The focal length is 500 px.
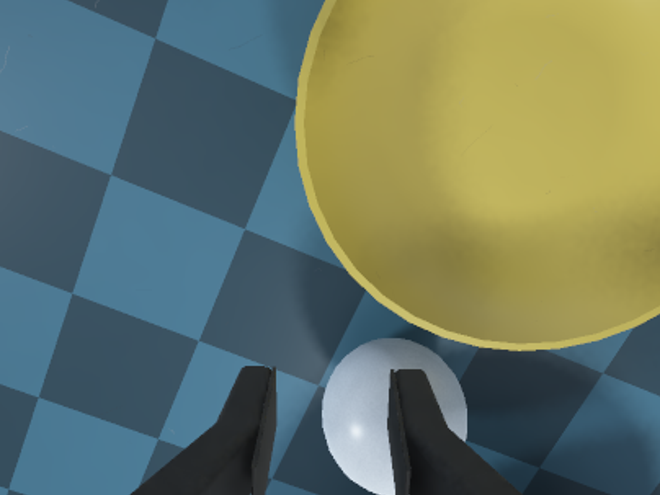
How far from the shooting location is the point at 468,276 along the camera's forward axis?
20.1 centimetres

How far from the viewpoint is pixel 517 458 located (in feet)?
0.83

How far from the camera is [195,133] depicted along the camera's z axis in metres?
0.20

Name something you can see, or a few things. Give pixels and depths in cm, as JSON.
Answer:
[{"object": "bowl", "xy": [552, 93], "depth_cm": 18.2}, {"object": "ball", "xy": [368, 404], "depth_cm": 18.5}]

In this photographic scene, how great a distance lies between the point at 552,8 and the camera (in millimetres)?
170

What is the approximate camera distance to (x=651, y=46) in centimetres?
17.2

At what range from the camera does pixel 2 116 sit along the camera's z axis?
19.4cm

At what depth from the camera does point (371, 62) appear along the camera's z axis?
0.17 meters

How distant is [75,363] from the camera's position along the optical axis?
0.24 m

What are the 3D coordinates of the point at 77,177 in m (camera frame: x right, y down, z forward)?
(-0.101, -0.030, 0.203)
